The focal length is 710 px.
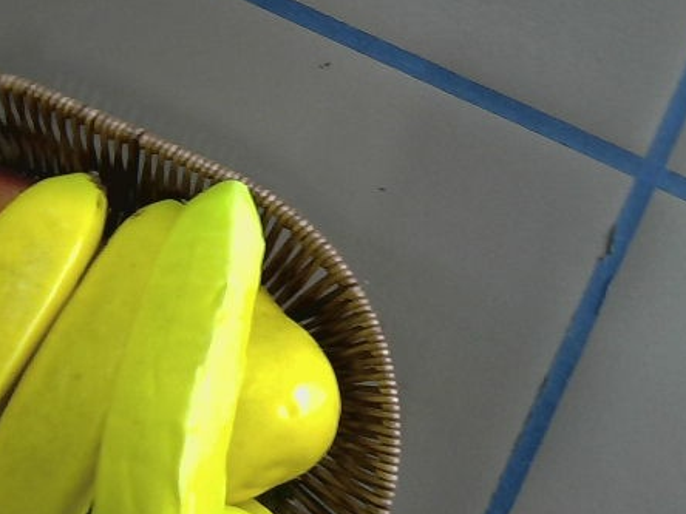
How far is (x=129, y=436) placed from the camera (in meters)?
0.21

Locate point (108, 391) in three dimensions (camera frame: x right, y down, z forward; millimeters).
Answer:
(-78, 45, 237)

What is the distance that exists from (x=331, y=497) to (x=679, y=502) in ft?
0.52

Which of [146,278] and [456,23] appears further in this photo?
[456,23]

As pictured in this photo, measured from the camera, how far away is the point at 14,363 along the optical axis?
0.23 m

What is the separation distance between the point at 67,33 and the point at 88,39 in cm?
1.1

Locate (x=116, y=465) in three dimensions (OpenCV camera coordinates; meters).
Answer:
(-0.067, 0.062, 0.212)

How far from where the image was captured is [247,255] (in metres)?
0.25

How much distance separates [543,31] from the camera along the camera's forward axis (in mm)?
340

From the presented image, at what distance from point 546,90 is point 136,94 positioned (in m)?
0.19

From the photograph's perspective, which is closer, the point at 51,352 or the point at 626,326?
the point at 51,352

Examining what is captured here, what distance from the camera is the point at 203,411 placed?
21.8cm

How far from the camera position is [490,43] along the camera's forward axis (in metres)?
0.34

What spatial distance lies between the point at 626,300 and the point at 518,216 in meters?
0.06

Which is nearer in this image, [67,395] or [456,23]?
[67,395]

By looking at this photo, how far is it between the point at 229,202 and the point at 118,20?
14.4 cm

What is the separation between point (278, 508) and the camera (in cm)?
31.5

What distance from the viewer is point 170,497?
0.679ft

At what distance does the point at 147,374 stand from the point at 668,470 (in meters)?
0.24

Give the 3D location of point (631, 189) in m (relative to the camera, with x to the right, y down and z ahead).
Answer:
(0.134, -0.032, 0.335)

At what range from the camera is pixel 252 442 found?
0.838 ft
